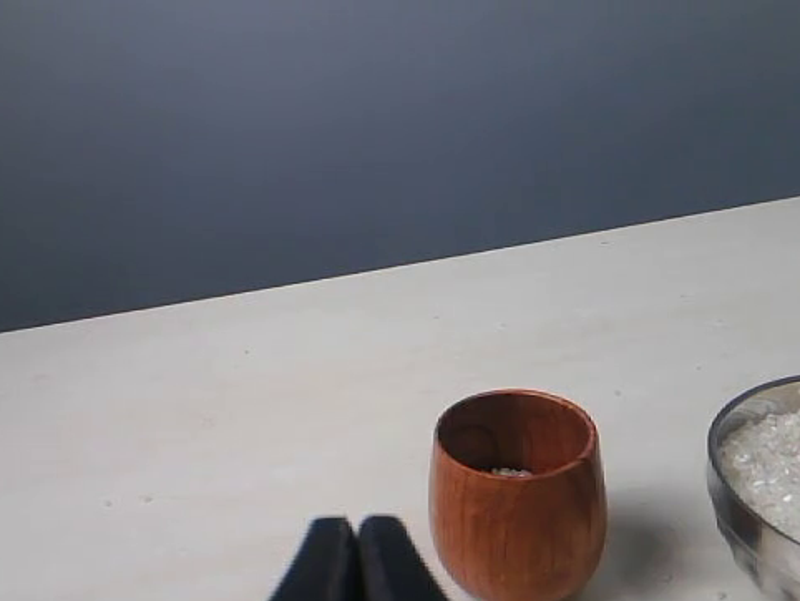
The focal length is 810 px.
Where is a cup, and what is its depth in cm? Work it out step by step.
Location: (515, 500)
Endpoints: (430, 500), (604, 500)
Size in pixels = 604 − 430 = 174 px
Actual size ≈ 7.0 cm
Distance = focal length × actual size / size in pixels = 810 × 7.0 / 174 = 32.6 cm
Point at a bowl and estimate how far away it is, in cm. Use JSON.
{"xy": [789, 563], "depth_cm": 29.3}
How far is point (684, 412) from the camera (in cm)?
48.2
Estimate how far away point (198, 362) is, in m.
0.608
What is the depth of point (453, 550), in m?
0.344
